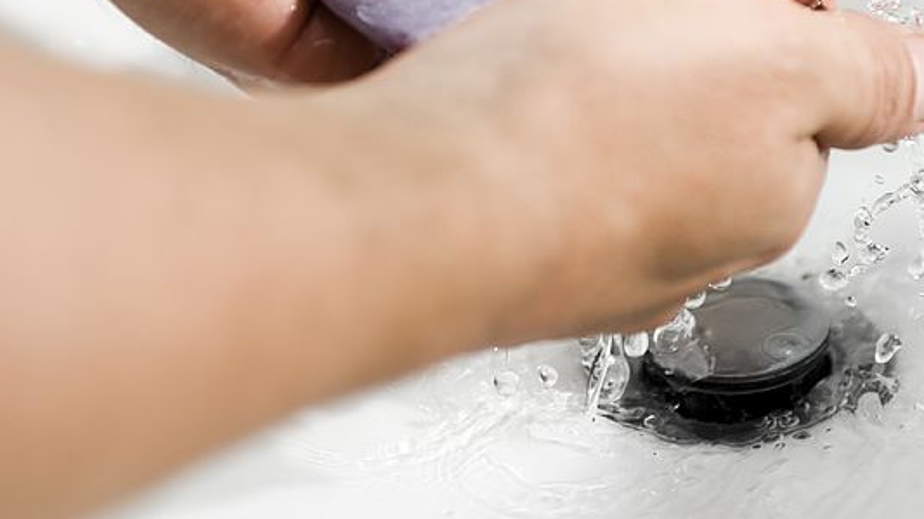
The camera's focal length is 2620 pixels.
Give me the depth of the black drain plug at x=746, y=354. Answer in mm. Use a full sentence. From the viewpoint of this photo, the black drain plug at x=746, y=354 is 682 millimetres away.
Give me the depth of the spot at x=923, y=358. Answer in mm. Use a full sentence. From the viewpoint of this photo, the spot at x=923, y=358 is 687 millimetres away.
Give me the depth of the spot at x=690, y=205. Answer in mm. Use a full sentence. From the viewpoint of this photo, the spot at x=690, y=205 is 481 millimetres away.
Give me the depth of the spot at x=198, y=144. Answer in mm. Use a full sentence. From the viewpoint of this photo, the spot at x=198, y=144 is 408 millimetres away.
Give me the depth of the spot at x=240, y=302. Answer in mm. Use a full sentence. From the viewpoint of this photo, the spot at x=240, y=302 is 405 millimetres away.
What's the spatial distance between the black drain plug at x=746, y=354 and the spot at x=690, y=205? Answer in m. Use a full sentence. A straight line from the black drain plug at x=746, y=354 to the spot at x=690, y=205 would be 0.210 metres long.
